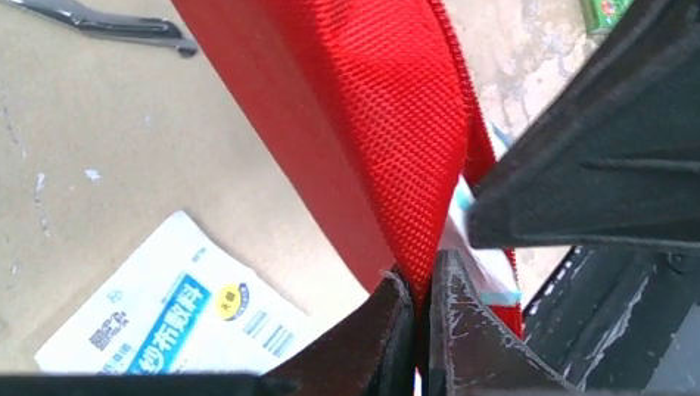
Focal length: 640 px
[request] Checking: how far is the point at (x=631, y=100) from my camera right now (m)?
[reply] 0.140 metres
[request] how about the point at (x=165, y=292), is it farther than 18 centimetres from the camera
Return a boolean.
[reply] true
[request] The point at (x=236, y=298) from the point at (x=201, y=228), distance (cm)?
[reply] 4.3 centimetres
